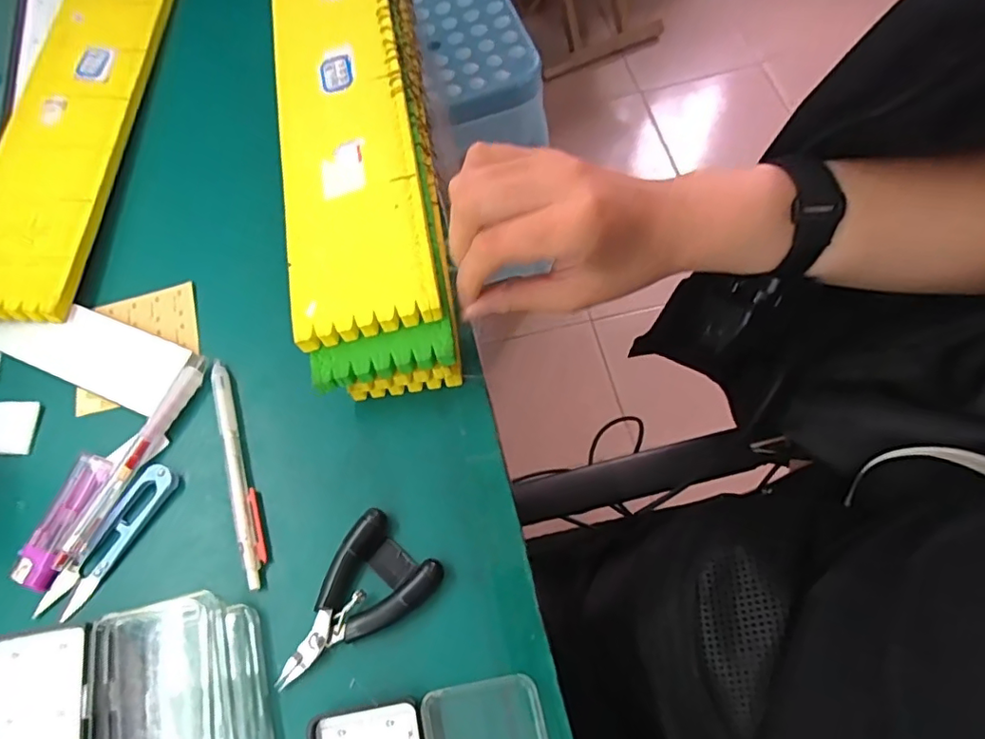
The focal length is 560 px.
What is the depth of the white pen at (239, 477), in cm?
32.1
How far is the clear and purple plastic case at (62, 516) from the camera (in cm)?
31.8
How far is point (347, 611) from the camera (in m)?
0.276
